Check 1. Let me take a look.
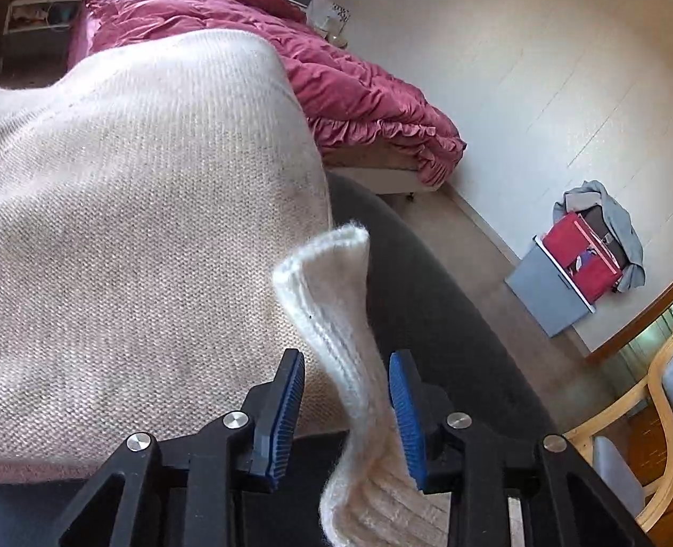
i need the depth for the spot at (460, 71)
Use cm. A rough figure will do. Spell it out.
Two hundred six centimetres.
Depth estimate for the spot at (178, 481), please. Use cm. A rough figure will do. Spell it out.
Six centimetres.
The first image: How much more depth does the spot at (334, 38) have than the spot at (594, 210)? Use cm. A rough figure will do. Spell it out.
One hundred ten centimetres.
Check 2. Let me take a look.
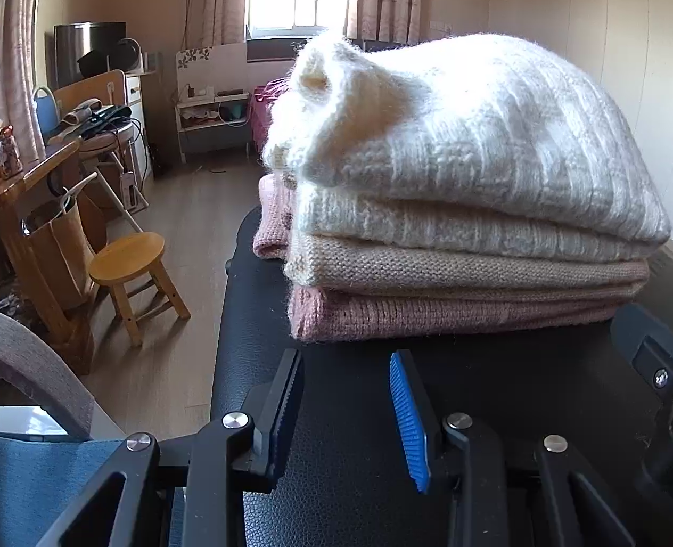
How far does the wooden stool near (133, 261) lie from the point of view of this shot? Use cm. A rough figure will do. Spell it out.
Sixty-nine centimetres.
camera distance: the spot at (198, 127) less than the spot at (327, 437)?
No.
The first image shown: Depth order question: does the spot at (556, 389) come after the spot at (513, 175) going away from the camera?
No.
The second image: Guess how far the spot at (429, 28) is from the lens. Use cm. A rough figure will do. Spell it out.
Two hundred thirty-two centimetres.
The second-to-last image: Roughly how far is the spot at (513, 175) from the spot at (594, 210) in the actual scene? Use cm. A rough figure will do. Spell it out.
Seventy-three centimetres.
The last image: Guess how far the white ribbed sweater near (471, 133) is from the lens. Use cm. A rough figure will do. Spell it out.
Eleven centimetres.
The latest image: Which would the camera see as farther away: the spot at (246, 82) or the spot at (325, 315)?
The spot at (246, 82).
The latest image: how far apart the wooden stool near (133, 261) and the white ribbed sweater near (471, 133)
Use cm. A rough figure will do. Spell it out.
Seventy-nine centimetres.
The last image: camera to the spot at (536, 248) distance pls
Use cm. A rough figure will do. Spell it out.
Thirteen centimetres.
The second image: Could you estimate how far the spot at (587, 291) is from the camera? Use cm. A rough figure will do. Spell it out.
Fifteen centimetres.
